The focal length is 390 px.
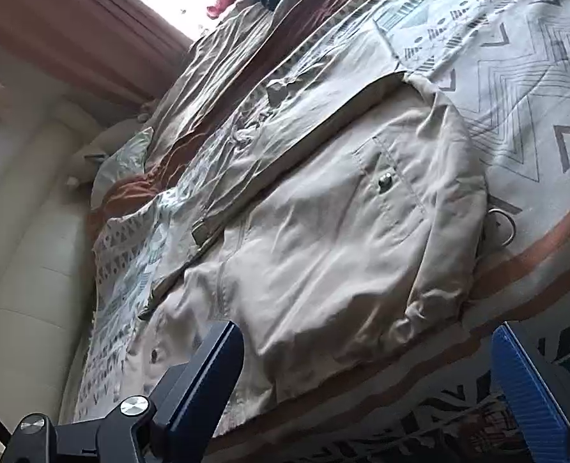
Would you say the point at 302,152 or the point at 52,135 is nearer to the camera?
the point at 302,152

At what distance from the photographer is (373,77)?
59.5 cm

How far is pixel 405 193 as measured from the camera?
38.0 centimetres

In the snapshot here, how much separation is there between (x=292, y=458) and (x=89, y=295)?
126.3 centimetres

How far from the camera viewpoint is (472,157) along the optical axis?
338 mm

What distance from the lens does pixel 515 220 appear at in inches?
11.14

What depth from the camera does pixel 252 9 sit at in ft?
5.405

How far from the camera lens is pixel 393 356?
1.049 ft

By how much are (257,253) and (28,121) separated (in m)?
2.012

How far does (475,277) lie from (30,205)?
5.817 ft

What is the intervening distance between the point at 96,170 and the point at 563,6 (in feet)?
5.852

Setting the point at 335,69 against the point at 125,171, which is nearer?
the point at 335,69

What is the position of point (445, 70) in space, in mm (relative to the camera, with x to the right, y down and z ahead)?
(199, -208, 468)

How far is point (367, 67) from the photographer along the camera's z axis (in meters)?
0.642

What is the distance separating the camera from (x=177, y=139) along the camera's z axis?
1.489 metres

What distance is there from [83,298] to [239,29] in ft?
4.143

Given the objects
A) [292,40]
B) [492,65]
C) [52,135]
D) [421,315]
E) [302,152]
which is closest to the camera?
[421,315]

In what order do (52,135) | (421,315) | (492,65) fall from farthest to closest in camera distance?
(52,135) > (492,65) > (421,315)

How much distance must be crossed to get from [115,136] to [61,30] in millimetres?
709

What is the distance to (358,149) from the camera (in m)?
0.495

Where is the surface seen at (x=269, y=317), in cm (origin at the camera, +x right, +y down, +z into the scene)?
(-1.8, 9.2, 43.4)

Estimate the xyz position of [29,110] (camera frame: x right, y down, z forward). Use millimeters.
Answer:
(-1453, -637, 1880)

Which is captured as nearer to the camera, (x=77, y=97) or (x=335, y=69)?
(x=335, y=69)
